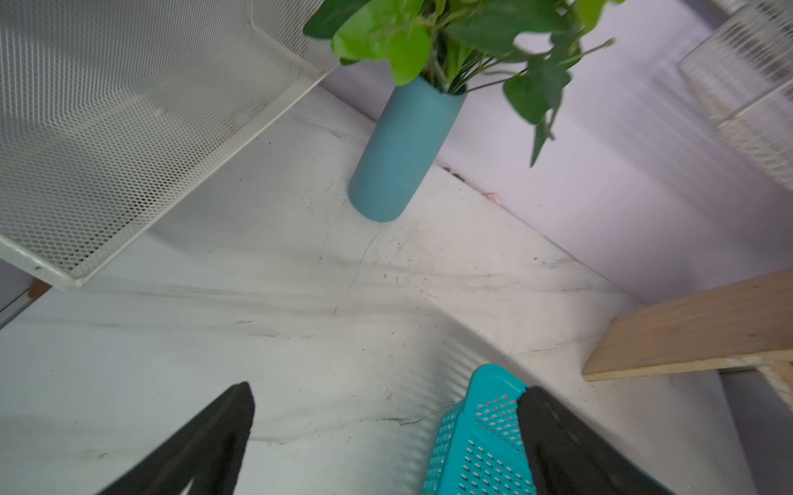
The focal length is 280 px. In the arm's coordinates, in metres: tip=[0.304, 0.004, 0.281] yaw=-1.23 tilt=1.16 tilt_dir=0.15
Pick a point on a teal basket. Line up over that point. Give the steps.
Teal basket: at (477, 463)
Going straight down, the gripper lands at: (291, 446)
Error right in the picture ≈ 0.224 m
Error up in the picture ≈ -0.012 m
Picture right, in the arm's axes = (cos(yaw), sin(yaw)) = (cos(-1.23), sin(-1.23)) = (0.334, -0.942)
Picture up, in the arm's axes = (-sin(yaw), cos(yaw)) = (0.942, 0.334)
Move = error right × picture right + error up × picture up = 0.224 × (0.334, -0.942) + (-0.012) × (0.942, 0.334) = (0.064, -0.215) m
New position = tip + move = (0.304, 0.004) + (0.064, -0.215) = (0.368, -0.211) m
Length of the move = √(0.064² + (-0.215)²) = 0.224 m
Lined up before moving (within 0.02 m)? 0.224 ≥ 0.02, so no
